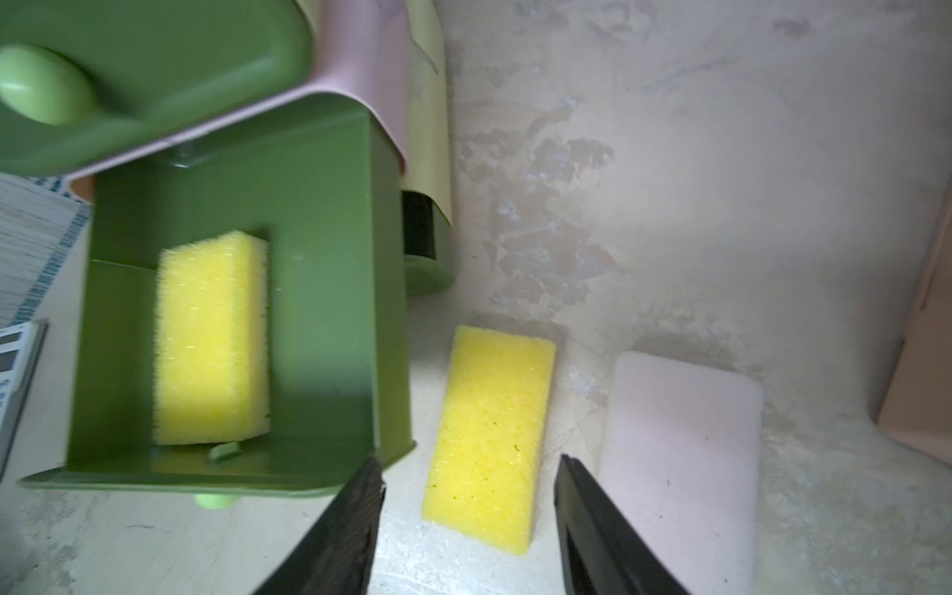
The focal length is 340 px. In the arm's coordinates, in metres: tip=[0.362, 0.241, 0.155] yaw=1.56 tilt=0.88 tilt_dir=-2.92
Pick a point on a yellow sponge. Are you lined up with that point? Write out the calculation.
Yellow sponge: at (484, 469)
Spot straight below the gripper: (522, 461)
Gap right in the image: about -0.024 m
Gap up in the image: about -0.005 m
Image right, in the arm's axes = (cos(yaw), sin(yaw)) = (cos(1.56), sin(1.56)) = (0.011, 1.000)
Image up, in the arm's axes = (-sin(yaw), cos(yaw)) = (-1.000, 0.011)
Move = gap right * image right + gap up * image up = -0.024 * (0.011, 1.000) + (-0.005) * (-1.000, 0.011) = (0.005, -0.024) m
New position = tip + move = (0.362, 0.241) + (0.005, -0.024) = (0.367, 0.217) m
Length of the move = sqrt(0.005^2 + (-0.024)^2) = 0.025 m
Lined up (within 0.02 m)? 0.025 >= 0.02, so no
